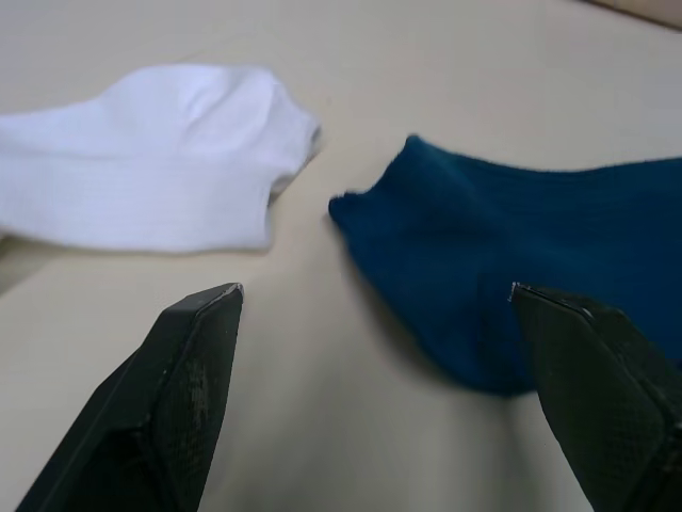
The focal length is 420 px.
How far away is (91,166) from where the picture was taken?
138 millimetres

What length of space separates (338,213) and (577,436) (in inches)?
3.55

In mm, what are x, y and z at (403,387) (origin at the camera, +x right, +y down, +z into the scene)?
(16, 34, 107)

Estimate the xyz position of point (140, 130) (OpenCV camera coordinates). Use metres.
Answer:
(-0.072, -0.045, 0.154)

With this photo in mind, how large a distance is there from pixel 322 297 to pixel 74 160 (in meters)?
0.095

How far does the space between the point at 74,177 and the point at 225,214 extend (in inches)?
1.98

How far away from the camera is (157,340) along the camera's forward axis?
6.8 centimetres

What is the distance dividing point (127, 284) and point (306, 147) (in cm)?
7.5

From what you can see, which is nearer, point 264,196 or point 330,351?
point 330,351

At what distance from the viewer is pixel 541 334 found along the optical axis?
0.085m

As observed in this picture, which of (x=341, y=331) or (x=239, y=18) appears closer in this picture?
(x=341, y=331)

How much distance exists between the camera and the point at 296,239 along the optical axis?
13.6 centimetres

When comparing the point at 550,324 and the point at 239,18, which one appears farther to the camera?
the point at 239,18

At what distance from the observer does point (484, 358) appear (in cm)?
10.8

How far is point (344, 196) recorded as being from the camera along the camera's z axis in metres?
0.142

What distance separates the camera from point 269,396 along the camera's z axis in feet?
0.337

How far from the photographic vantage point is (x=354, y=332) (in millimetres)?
116

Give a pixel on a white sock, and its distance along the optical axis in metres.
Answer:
(161,159), 0.144 metres

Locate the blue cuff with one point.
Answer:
(512,278)
